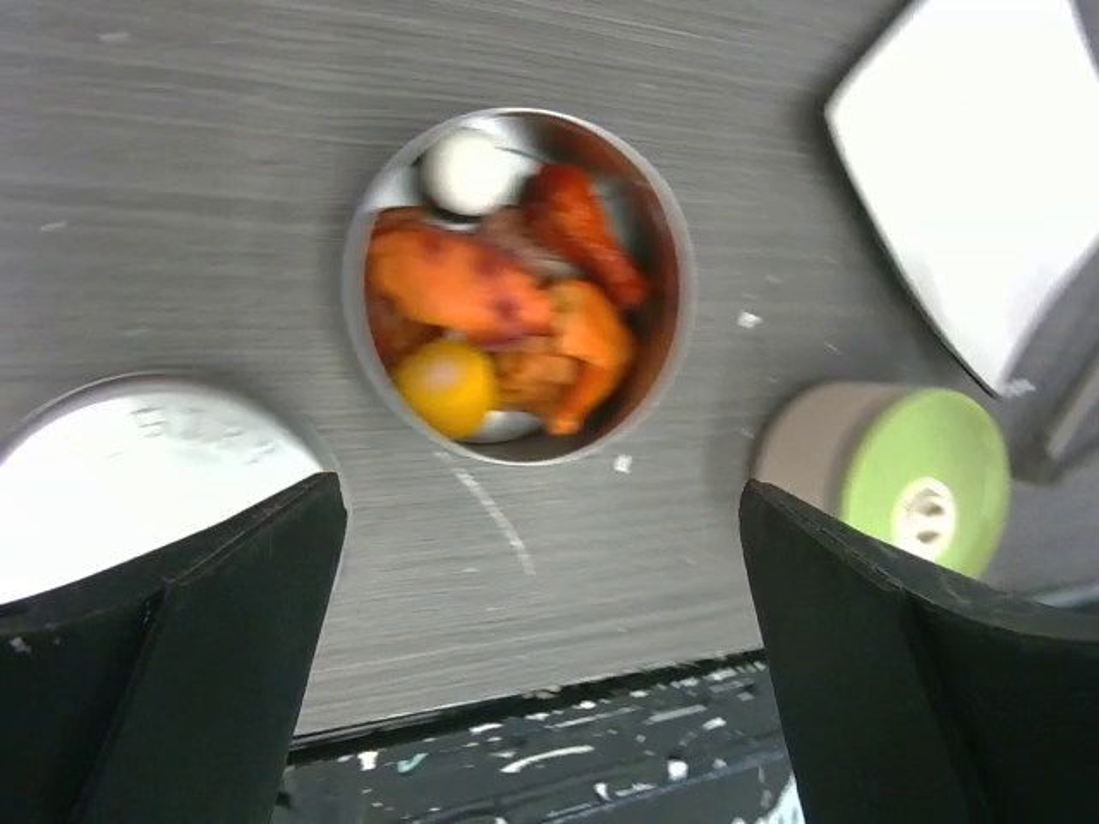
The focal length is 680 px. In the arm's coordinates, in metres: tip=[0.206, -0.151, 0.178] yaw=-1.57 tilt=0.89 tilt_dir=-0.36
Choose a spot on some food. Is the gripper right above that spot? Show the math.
Food: at (449, 378)
Where the gripper would land: (426, 440)
Offset right in the picture ≈ 0.013 m
Offset up in the picture ≈ 0.022 m
Picture right, in the arm's axes = (cos(yaw), sin(yaw)) = (cos(-1.57), sin(-1.57)) = (0.001, -1.000)
Picture up, in the arm's axes = (-sin(yaw), cos(yaw)) = (1.000, 0.001)
Move = offset right · picture right + offset up · picture up = 0.013 · (0.001, -1.000) + 0.022 · (1.000, 0.001) = (0.022, -0.013) m
Target = tip + move = (0.206, -0.151) + (0.022, -0.013) = (0.228, -0.164) m
Distance to move = √(0.022² + (-0.013)²) = 0.026 m
Lined up (within 0.02 m)? 0.026 ≥ 0.02, so no
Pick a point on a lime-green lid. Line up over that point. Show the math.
Lime-green lid: at (924, 488)
Where the gripper would land: (426, 440)
Offset right in the picture ≈ 0.251 m
Offset up in the picture ≈ -0.032 m
Picture right, in the arm's axes = (cos(yaw), sin(yaw)) = (cos(-1.57), sin(-1.57)) = (0.001, -1.000)
Picture up, in the arm's axes = (-sin(yaw), cos(yaw)) = (1.000, 0.001)
Move = offset right · picture right + offset up · picture up = 0.251 · (0.001, -1.000) + (-0.032) · (1.000, 0.001) = (-0.032, -0.251) m
Target = tip + move = (0.206, -0.151) + (-0.032, -0.251) = (0.174, -0.402) m
Distance to move = √((-0.032)² + (-0.251)²) = 0.253 m
Lined up to begin with (within 0.02 m)? 0.253 ≥ 0.02, so no
